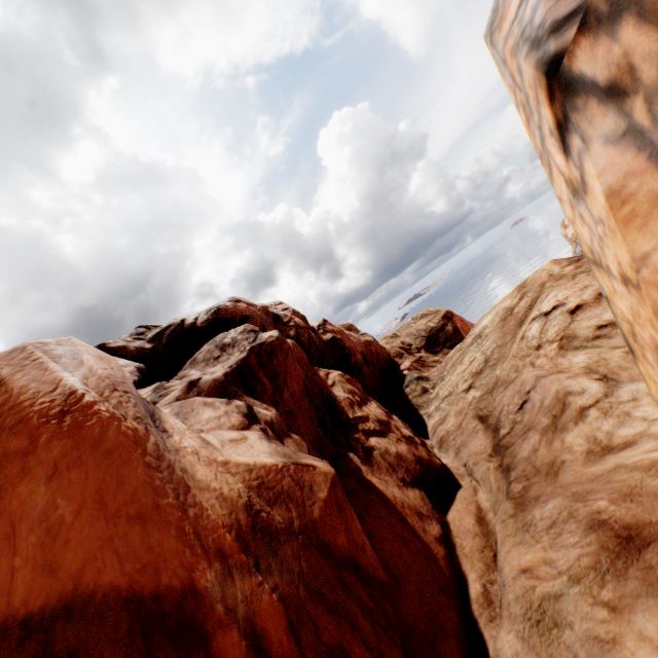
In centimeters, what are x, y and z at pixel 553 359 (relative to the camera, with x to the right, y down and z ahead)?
(666, 90, 976)

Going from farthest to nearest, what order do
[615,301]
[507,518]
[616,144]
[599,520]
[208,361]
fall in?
[208,361]
[507,518]
[615,301]
[599,520]
[616,144]

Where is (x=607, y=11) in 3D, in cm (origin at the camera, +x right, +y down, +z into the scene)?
(245, -280, 290)

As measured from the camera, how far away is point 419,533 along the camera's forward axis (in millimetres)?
7648

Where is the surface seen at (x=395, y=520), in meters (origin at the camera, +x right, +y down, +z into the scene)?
(1.56, 4.51, 7.74)

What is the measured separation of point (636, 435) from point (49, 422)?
816cm

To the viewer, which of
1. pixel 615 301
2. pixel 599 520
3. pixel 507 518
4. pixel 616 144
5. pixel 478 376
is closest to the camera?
pixel 616 144

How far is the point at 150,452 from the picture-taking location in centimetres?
188

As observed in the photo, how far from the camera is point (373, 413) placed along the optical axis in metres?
12.8

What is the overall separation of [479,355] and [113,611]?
15.5 m

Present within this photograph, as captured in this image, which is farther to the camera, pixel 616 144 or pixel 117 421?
pixel 616 144

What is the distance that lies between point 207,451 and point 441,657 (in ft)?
18.6

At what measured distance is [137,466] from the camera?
5.62 ft

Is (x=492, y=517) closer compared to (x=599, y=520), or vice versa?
(x=599, y=520)

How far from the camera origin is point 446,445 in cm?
1314

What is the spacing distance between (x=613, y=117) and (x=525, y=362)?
8.96m

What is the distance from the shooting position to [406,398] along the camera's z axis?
1934cm

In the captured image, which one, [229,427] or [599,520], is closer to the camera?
[229,427]

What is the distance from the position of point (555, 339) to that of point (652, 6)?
9.77 metres

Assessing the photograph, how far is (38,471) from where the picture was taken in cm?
155

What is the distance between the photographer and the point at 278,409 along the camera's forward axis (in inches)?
353

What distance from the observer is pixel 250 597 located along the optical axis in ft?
5.47

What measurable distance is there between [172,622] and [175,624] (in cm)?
2
